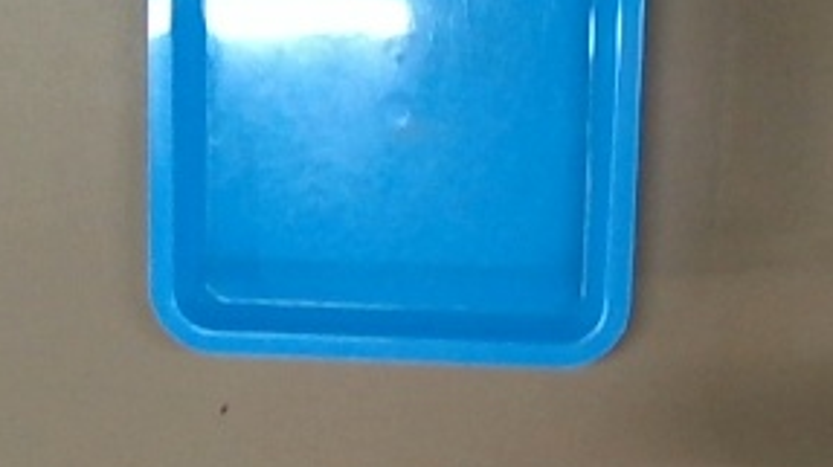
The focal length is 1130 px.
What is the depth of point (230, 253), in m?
0.64
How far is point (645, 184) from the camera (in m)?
0.63
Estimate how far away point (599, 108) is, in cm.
61.3
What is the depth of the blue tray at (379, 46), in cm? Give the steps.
Physical size ≈ 26.2 cm
Endpoints: (149, 42), (640, 52)
Size in pixels = sqrt((640 - 149)^2 + (52 - 42)^2) = 491 px
Depth = focal length * physical size / size in pixels = 1130 * 26.2 / 491 = 60.3 cm
